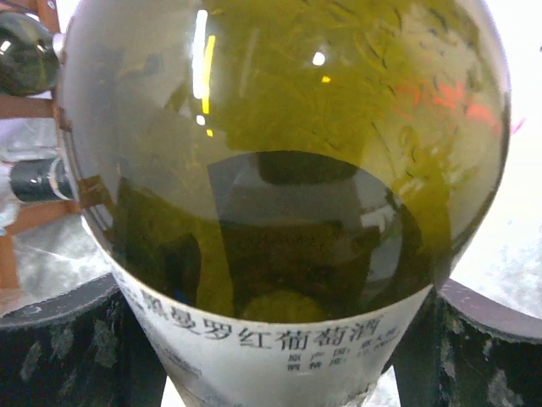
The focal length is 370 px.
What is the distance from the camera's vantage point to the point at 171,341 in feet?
0.228

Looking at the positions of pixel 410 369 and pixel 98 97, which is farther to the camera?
pixel 410 369

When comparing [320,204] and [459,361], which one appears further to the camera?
[459,361]

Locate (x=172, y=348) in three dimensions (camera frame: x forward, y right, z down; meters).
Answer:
(0.071, -0.019, 0.028)

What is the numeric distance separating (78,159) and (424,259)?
0.196ft

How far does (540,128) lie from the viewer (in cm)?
39.6

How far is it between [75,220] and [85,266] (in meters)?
0.066

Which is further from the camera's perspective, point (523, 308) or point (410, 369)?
point (523, 308)

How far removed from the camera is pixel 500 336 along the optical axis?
6.0 centimetres

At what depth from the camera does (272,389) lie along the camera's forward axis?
0.071 meters

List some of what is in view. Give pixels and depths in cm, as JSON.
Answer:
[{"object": "wine bottle", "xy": [282, 127], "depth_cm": 5.1}]

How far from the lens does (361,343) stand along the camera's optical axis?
0.065 m

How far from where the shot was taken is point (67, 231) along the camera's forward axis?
0.421 m

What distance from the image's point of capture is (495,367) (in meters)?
0.061

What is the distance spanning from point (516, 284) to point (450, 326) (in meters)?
0.286

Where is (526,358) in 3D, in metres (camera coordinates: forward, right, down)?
(0.053, 0.040, 0.024)

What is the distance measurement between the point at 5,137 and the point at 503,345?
0.413m

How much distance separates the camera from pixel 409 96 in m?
0.052
